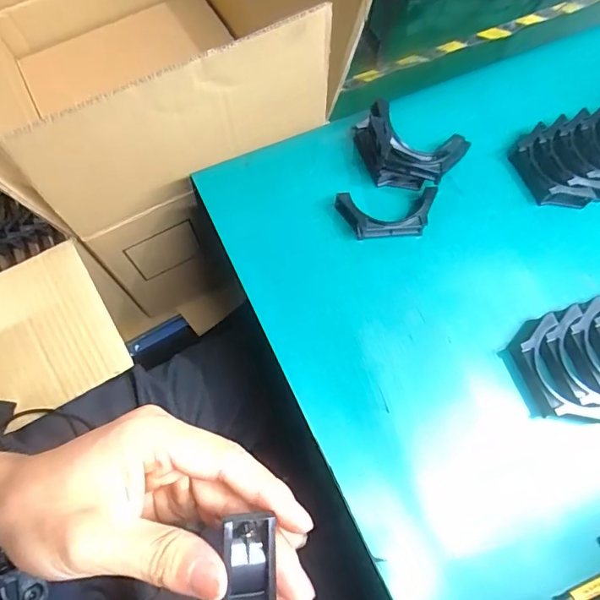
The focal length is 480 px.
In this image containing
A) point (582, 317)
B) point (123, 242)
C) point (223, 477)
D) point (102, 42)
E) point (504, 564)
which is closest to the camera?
point (223, 477)

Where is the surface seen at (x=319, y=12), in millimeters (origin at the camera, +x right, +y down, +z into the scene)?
(17, -253, 419)

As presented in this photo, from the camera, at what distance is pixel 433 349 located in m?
0.41

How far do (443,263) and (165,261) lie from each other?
0.37 m

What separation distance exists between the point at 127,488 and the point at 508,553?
29.1 cm

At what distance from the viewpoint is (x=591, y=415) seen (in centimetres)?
36.8

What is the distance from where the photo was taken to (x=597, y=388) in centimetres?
37.5

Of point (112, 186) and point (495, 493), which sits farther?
point (112, 186)

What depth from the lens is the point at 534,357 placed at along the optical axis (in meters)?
0.38

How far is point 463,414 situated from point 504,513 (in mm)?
77

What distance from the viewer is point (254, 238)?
444 millimetres

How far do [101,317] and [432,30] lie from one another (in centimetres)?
147.9

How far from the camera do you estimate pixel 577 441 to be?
1.243ft

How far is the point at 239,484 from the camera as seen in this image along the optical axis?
196mm

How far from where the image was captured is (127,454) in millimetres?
203

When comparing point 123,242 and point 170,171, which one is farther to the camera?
point 123,242

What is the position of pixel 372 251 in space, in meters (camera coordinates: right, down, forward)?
(0.067, -0.045, 0.438)

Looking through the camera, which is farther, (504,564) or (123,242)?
(123,242)

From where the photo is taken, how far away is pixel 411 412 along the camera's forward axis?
0.39 metres

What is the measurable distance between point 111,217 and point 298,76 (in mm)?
242

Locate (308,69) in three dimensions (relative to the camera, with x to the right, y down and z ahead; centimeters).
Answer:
(0.8, -22.6, 46.7)

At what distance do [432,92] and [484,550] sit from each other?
435 millimetres

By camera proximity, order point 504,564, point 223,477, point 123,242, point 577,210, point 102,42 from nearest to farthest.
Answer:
point 223,477
point 504,564
point 577,210
point 123,242
point 102,42
